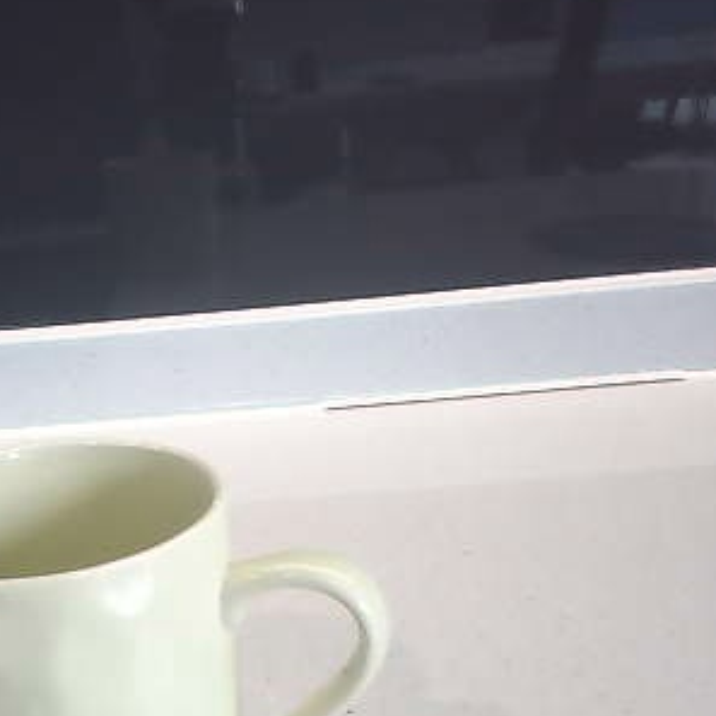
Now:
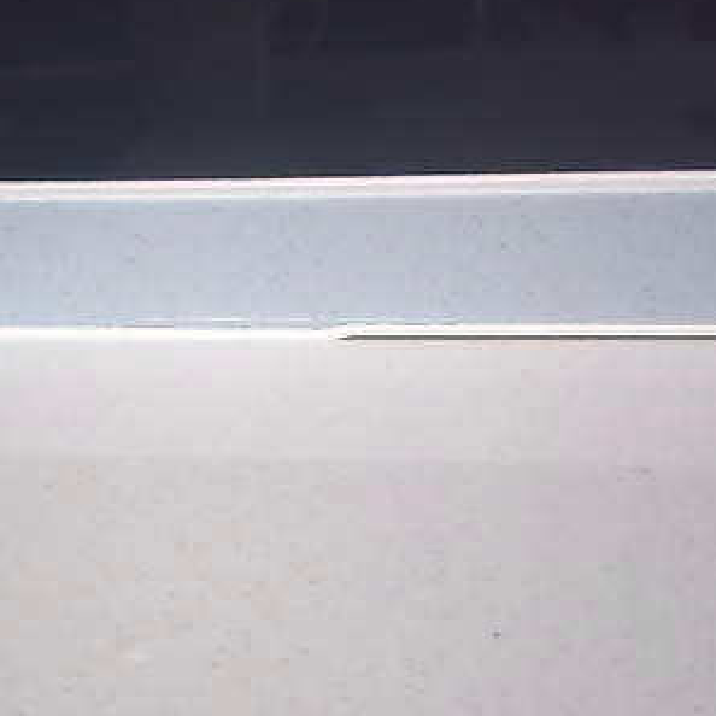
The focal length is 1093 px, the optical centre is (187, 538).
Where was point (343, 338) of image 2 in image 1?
[325, 411]
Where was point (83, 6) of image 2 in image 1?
[132, 205]
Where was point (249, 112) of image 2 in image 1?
[247, 265]
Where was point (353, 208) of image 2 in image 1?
[325, 323]
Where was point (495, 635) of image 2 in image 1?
[465, 556]
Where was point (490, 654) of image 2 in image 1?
[465, 564]
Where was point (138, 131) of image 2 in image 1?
[172, 283]
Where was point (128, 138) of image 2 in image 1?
[166, 288]
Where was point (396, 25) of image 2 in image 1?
[341, 205]
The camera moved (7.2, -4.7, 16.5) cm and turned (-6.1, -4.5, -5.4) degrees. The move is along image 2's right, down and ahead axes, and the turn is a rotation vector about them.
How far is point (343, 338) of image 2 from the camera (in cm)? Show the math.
Match in image 1: (325, 411)
Lens distortion: small
Without the rotation = (325, 411) rotated by (6.1, 4.5, 5.4) degrees = (434, 307)
Disparity in x = 434 − 343 = 91 px
Pixels from centre = 434 − 187 = 247 px
Depth = (focal length × move right − pixels from centre × move ahead) ÷ disparity = (1093 × 7.2 − 247 × 16.5) ÷ 91 = (7869.6 − 4075.5) ÷ 91 = 3794.1 ÷ 91 = 41.7 cm
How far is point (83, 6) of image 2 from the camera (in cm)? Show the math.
Match in image 1: (132, 205)
Lens distortion: small
Without the rotation = (132, 205) rotated by (6.1, 4.5, 5.4) degrees = (256, 73)
Disparity in x = 256 − 83 = 173 px
Pixels from centre = 256 − 187 = 69 px
Depth = (focal length × move right − pixels from centre × move ahead) ÷ disparity = (1093 × 7.2 − 69 × 16.5) ÷ 173 = (7869.6 − 1138.5) ÷ 173 = 6731.1 ÷ 173 = 38.9 cm
